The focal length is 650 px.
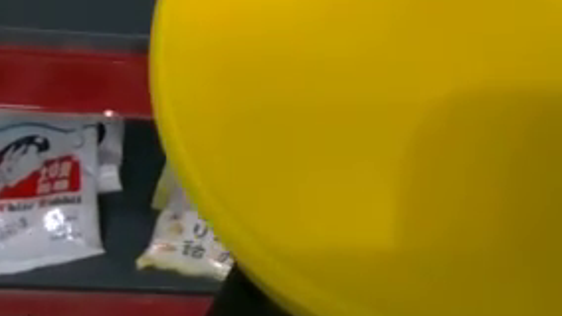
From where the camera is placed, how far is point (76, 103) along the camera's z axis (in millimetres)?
402

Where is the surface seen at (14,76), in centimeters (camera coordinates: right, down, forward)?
(-14.4, -4.6, 39.7)

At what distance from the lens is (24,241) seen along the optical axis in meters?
0.777

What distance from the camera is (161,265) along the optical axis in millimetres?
751

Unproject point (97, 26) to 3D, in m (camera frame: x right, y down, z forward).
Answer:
(-0.100, -0.074, 0.392)

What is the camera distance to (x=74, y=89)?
396 millimetres

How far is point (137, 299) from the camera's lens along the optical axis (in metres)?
0.761

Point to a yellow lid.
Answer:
(515, 74)

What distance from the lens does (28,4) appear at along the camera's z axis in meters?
0.406

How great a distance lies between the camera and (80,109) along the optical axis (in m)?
0.404

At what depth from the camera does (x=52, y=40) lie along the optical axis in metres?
0.389
